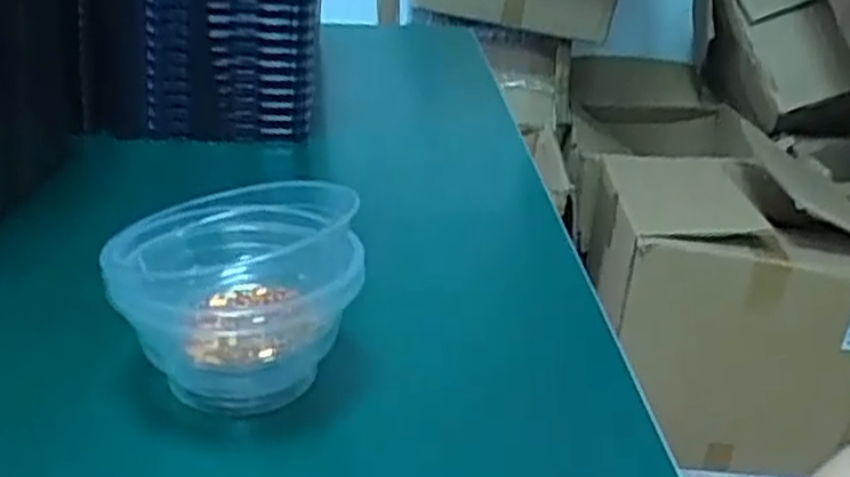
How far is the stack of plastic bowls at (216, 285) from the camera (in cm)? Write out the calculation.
Opposite edges: (102, 278), (365, 278)
Real span ≈ 12.3 cm
Apparent span = 365 - 102 = 263 px
Focal length ≈ 900 px
Depth = focal length · real span / apparent span = 900 · 12.3 / 263 = 42.1 cm
